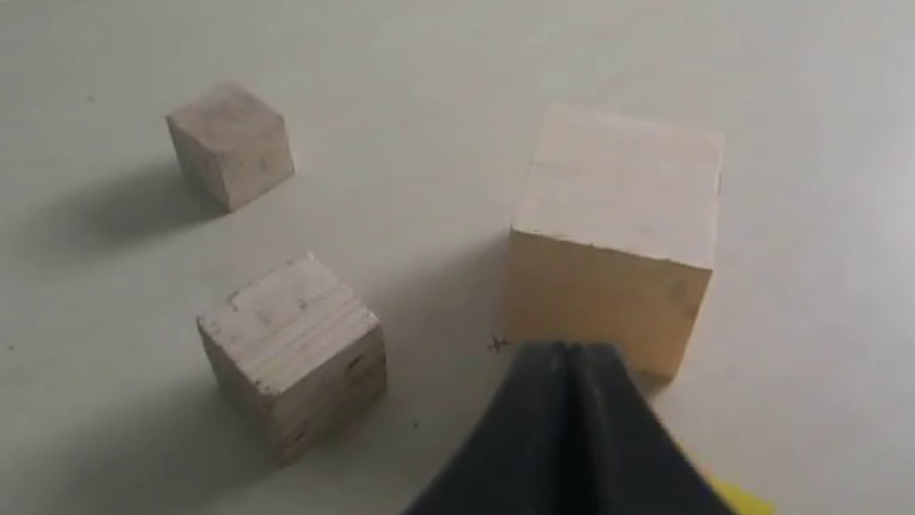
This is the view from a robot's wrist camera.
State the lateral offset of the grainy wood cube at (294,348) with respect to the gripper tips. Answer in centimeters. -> 10.4 left
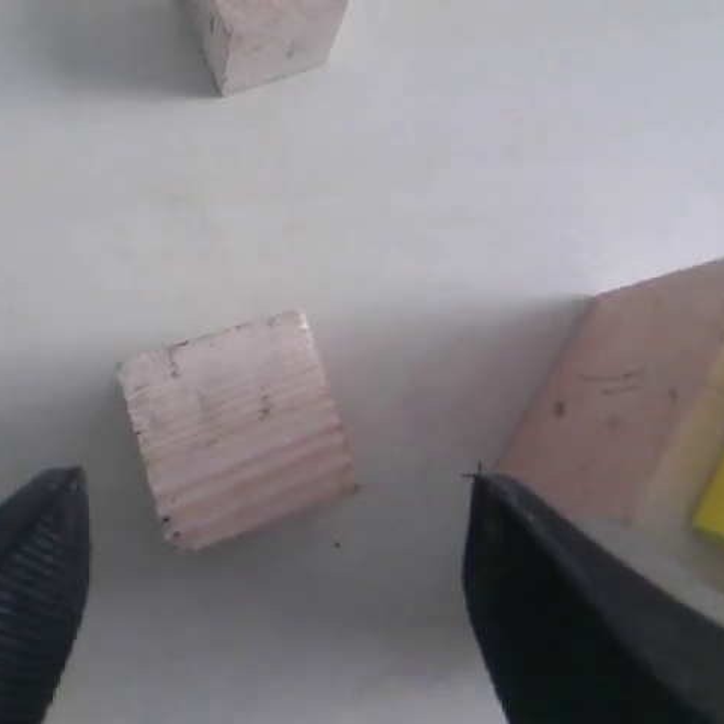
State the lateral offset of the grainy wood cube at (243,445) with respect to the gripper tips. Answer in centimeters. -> 1.1 left
